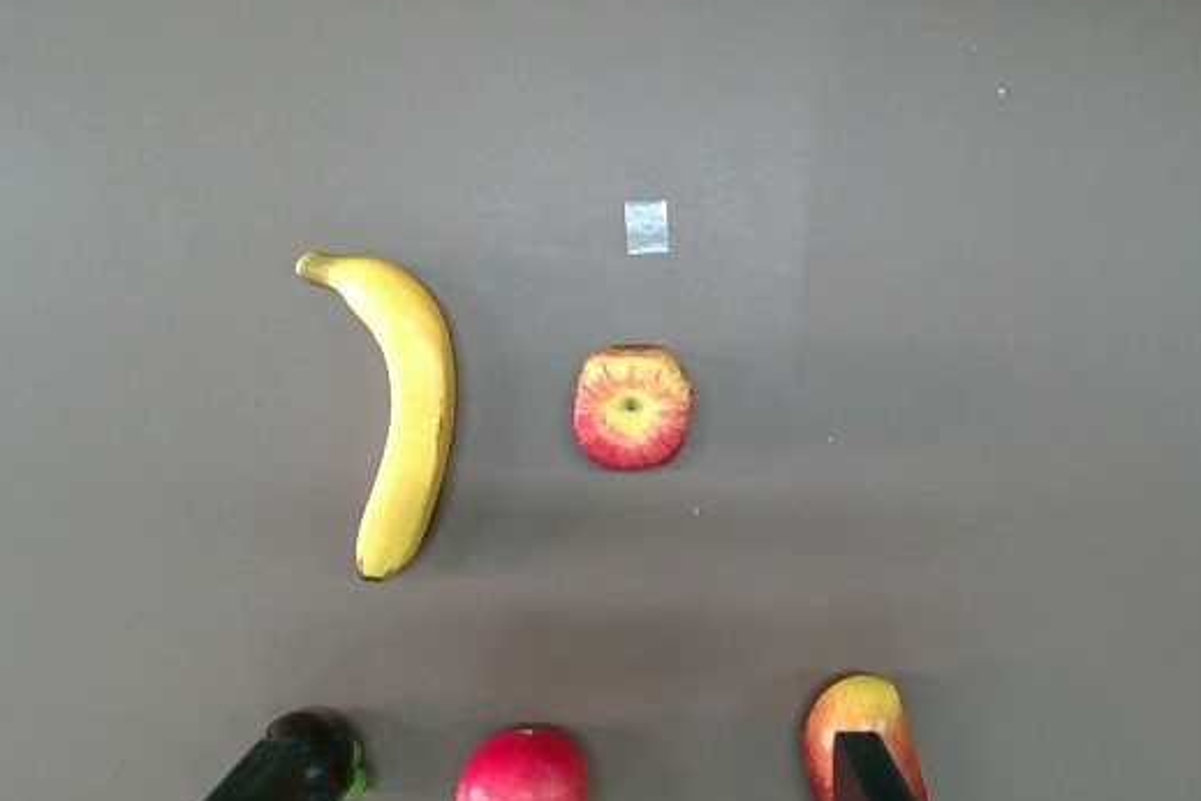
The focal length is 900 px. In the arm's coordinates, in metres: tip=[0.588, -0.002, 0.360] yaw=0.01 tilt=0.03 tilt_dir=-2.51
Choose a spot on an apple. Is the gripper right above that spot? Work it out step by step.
Apple: pixel (632, 397)
Going straight down, the gripper lands at: (627, 473)
Offset right in the image: about 0.003 m
Offset up in the image: about 0.041 m
Image right, in the arm's axes = (cos(yaw), sin(yaw)) = (cos(0.01), sin(0.01)) = (1.000, 0.010)
Image up, in the arm's axes = (-sin(yaw), cos(yaw)) = (-0.010, 1.000)
Move = offset right * image right + offset up * image up = 0.003 * (1.000, 0.010) + 0.041 * (-0.010, 1.000) = (0.003, 0.041) m
Goal = tip + move = (0.588, -0.002) + (0.003, 0.041) = (0.591, 0.039) m
Distance to move = sqrt(0.003^2 + 0.041^2) = 0.041 m
Lined up (within 0.02 m)? 0.041 >= 0.02, so no
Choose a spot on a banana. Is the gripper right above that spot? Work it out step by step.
Banana: pixel (385, 297)
Going straight down, the gripper lands at: (627, 473)
Offset right in the image: about -0.134 m
Offset up in the image: about 0.096 m
Image right, in the arm's axes = (cos(yaw), sin(yaw)) = (cos(0.01), sin(0.01)) = (1.000, 0.010)
Image up, in the arm's axes = (-sin(yaw), cos(yaw)) = (-0.010, 1.000)
Move = offset right * image right + offset up * image up = -0.134 * (1.000, 0.010) + 0.096 * (-0.010, 1.000) = (-0.135, 0.095) m
Goal = tip + move = (0.588, -0.002) + (-0.135, 0.095) = (0.453, 0.093) m
Distance to move = sqrt((-0.135)^2 + 0.095^2) = 0.165 m
Lined up (within 0.02 m)? 0.165 >= 0.02, so no
